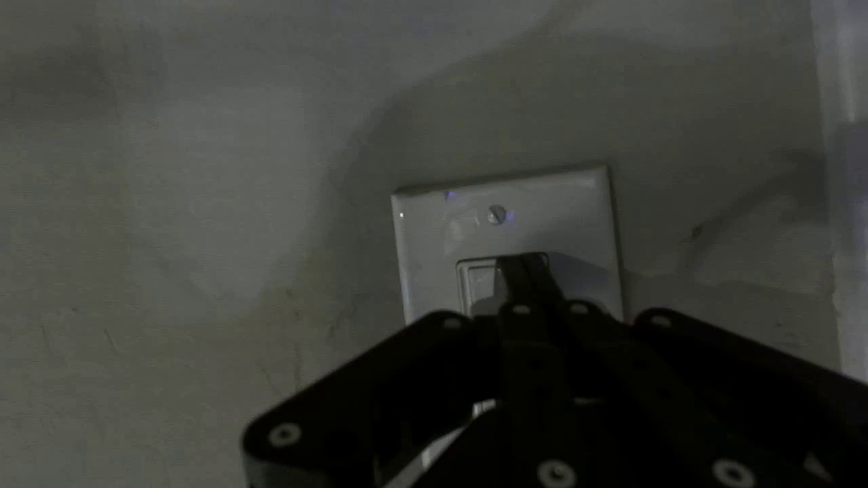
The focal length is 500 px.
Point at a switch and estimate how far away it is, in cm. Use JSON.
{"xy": [445, 238], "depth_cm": 18.6}
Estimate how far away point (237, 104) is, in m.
0.214
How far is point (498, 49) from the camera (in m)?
0.187
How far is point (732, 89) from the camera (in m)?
0.168
